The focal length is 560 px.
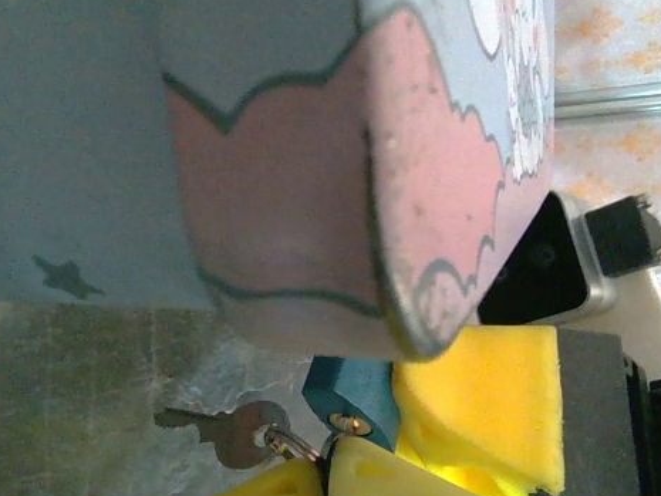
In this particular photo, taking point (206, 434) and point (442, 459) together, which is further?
point (206, 434)

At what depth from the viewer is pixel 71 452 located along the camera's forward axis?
9.9 cm

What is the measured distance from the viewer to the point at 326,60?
0.040 m

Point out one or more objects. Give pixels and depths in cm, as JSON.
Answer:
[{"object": "key", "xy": [213, 428], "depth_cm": 13.8}]

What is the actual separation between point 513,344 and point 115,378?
79mm

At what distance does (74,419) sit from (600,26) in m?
0.744

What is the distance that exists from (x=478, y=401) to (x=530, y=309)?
8.9cm

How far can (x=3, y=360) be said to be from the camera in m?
0.087

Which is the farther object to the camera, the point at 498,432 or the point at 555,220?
the point at 555,220

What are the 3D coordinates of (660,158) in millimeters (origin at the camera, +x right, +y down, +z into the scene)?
(434, -118, 743)

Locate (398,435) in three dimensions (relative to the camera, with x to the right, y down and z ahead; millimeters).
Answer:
(13, 36, 105)

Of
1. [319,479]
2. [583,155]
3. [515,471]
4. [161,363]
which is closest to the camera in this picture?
[319,479]

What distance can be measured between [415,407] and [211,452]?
6.1 cm

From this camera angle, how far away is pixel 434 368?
4.13 inches

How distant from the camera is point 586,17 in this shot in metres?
0.667

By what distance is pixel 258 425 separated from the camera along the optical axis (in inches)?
6.08

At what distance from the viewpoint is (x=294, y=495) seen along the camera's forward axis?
0.074 meters

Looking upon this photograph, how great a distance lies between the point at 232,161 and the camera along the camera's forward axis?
0.146 ft
